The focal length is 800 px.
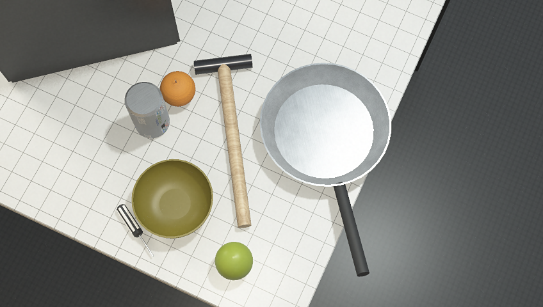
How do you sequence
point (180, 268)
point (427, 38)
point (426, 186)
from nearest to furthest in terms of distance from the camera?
point (180, 268)
point (427, 38)
point (426, 186)

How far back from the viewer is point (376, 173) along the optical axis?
226.6cm

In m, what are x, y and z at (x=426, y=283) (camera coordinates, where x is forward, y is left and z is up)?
(2.173, -0.422, -0.354)

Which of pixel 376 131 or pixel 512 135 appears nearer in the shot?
pixel 376 131

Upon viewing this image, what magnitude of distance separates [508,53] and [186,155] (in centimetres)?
128.5

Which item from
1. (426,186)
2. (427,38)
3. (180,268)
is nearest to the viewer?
(180,268)

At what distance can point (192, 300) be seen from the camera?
2.152 m

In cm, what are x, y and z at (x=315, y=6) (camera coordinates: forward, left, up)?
(157.9, -8.7, 29.1)

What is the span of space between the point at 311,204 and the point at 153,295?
85.2 cm

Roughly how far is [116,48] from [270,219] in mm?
432

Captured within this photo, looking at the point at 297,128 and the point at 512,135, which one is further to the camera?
the point at 512,135

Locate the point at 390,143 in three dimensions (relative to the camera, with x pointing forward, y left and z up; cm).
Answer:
(229.4, -34.3, 2.8)

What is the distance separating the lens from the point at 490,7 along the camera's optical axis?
7.970 ft

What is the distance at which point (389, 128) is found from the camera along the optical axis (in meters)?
1.456

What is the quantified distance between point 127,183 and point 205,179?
152mm

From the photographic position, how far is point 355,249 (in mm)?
1364

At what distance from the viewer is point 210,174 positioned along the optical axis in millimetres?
1472

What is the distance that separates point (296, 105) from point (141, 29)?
32.0 cm

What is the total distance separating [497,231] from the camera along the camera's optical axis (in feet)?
7.279

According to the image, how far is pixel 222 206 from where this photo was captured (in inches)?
57.24

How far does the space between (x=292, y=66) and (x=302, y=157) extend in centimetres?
18.7

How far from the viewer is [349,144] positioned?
148.8 cm

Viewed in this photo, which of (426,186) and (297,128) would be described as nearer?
(297,128)
